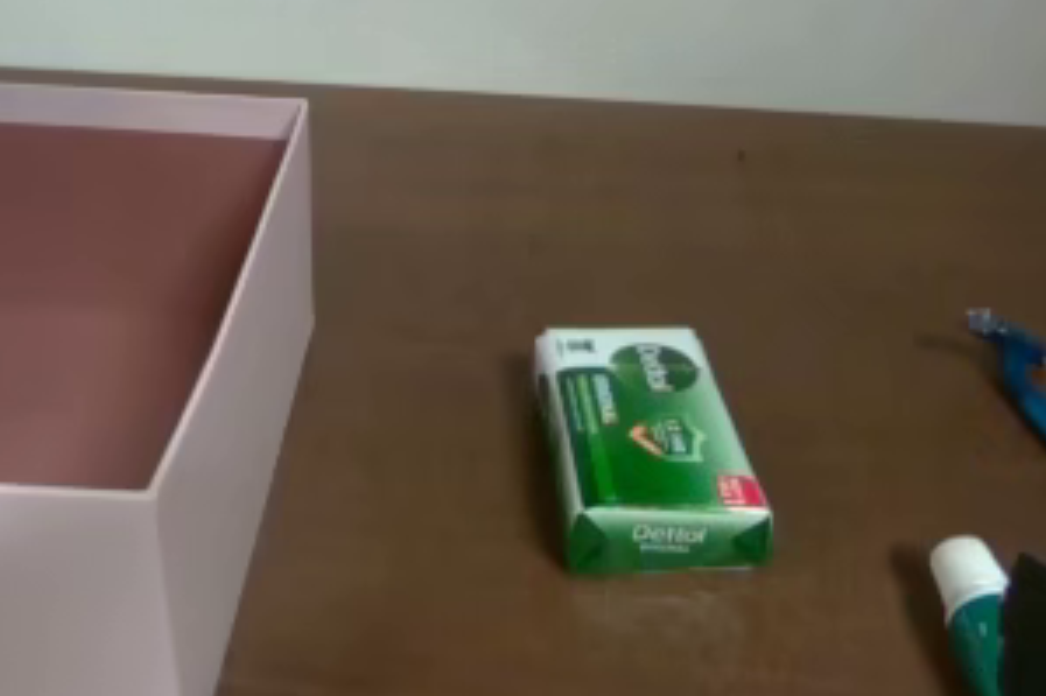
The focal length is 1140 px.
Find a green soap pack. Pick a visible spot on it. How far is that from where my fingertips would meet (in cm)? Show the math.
Where the fingertips would meet: pixel (396, 629), depth ≈ 9.5 cm
Green soap pack: pixel (645, 449), depth ≈ 32.9 cm
Ahead = object depth − fingertip depth = 32.9 − 9.5 = 23.4 cm
Right of the fingertips ≈ 7.2 cm
Down from the fingertips ≈ 3.4 cm
Distance = √(ahead² + right² + down²) = √(23.4² + 7.2² + 3.4²) = 24.7 cm
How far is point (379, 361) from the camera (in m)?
0.411
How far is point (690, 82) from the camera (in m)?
0.617
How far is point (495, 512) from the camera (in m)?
0.345
